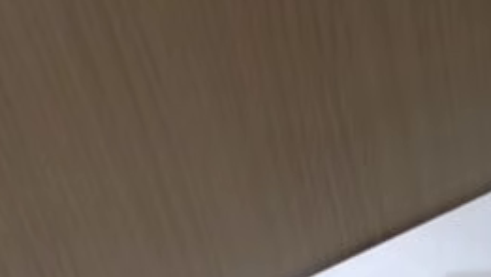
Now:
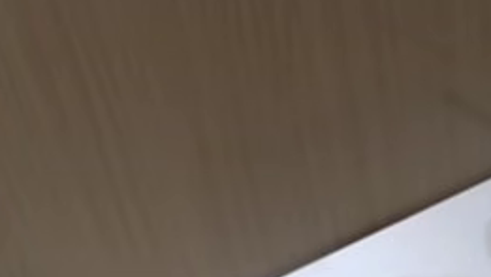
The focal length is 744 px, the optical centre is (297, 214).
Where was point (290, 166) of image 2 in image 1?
[334, 156]
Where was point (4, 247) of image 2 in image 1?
[50, 240]
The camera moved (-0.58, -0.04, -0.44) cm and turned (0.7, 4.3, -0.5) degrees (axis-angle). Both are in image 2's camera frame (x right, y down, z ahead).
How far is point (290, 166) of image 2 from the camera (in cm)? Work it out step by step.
In image 1: (334, 156)
Lens distortion: small
With the camera's turn undone = (334, 156) rotated by (-0.7, -4.3, 0.5) degrees = (279, 165)
Disparity in x = 279 − 290 = -11 px
Pixels from centre = 279 − 297 = -18 px
Depth = (focal length × move right − pixels from centre × move ahead) / disparity = (744 × (-0.58) − (-18) × (-0.44)) / (-11) = (-431.52 − 7.92) / (-11) = -439.44 / (-11) = 39.9 cm
